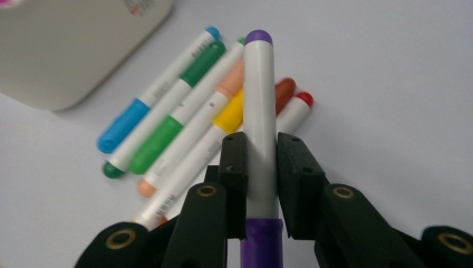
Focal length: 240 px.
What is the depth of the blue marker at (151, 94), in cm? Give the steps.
True span ≈ 13.5 cm
Endpoints: (100, 150), (214, 28)
Span in the image = √((214 − 100)² + (150 − 28)²) = 167 px
Depth = focal length × true span / span in the image = 240 × 13.5 / 167 = 19.4 cm
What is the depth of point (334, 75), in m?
0.188
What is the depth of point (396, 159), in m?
0.158
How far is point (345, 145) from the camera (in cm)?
16.6
